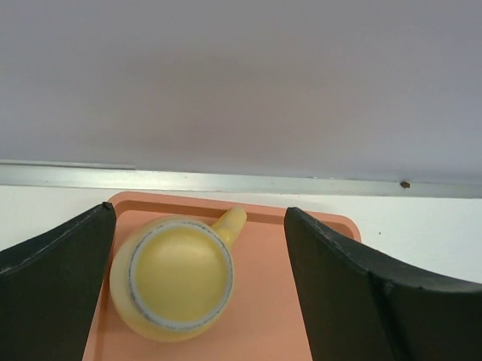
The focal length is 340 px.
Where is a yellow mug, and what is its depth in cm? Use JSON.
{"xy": [171, 270], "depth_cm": 17.4}
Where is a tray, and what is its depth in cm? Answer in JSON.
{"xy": [258, 336], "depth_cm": 27.0}
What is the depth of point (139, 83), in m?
0.22
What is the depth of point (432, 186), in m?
0.39
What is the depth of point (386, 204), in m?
0.36
